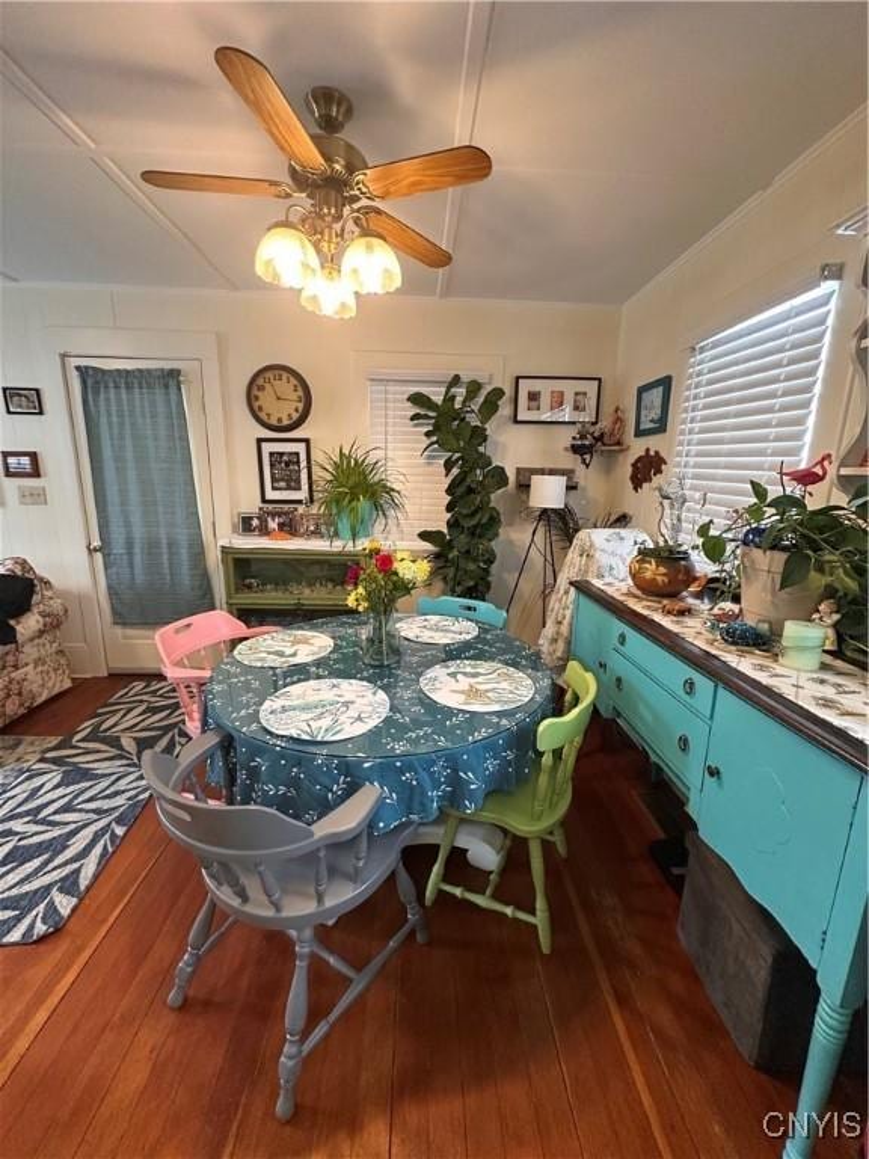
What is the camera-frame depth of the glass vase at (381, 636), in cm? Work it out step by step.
Edge pixels: (381, 613), (381, 667)
Real span parallel to the image plane ≈ 19.8 cm
Span in the image = 667 - 613 = 54 px
Focal length ≈ 450 px
Depth = focal length * real span / span in the image = 450 * 19.8 / 54 = 165.0 cm
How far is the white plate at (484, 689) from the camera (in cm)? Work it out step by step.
Edge pixels: (419, 681), (535, 691)
Real span parallel to the image plane ≈ 37.9 cm
Span in the image = sqrt((535 - 419)^2 + (691 - 681)^2) = 116 px
Depth = focal length * real span / span in the image = 450 * 37.9 / 116 = 147.0 cm
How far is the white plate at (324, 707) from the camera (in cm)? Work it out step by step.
Edge pixels: (258, 711), (389, 710)
Real span parallel to the image plane ≈ 38.2 cm
Span in the image = sqrt((389 - 258)^2 + (711 - 710)^2) = 131 px
Depth = focal length * real span / span in the image = 450 * 38.2 / 131 = 131.2 cm
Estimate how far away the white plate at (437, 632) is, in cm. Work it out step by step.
Edge pixels: (397, 630), (479, 630)
Real span parallel to the image plane ≈ 35.8 cm
Span in the image = 479 - 397 = 82 px
Depth = focal length * real span / span in the image = 450 * 35.8 / 82 = 196.5 cm
